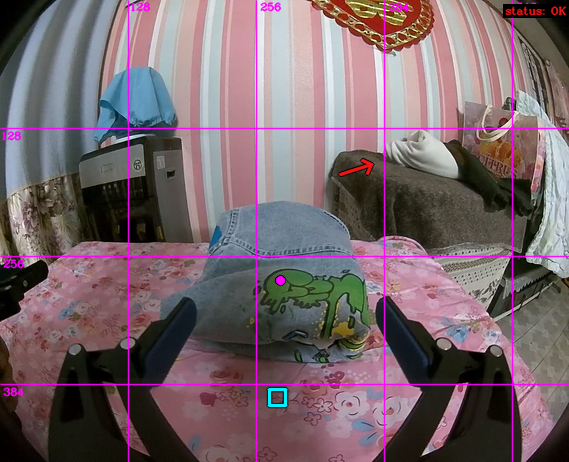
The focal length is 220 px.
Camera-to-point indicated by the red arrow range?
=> 634 millimetres.
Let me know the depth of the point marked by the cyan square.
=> 168 millimetres.
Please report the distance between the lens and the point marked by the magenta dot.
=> 238 millimetres.
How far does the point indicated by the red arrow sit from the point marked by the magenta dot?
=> 557 millimetres.
